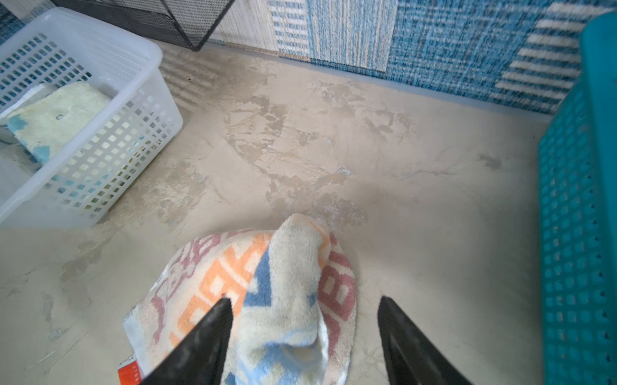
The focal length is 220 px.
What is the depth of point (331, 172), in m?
0.27
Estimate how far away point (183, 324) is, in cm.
18.8
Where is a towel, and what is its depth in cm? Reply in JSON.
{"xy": [283, 273], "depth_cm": 13.8}
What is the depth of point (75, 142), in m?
0.22
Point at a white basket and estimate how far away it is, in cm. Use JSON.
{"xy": [67, 48], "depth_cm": 39.7}
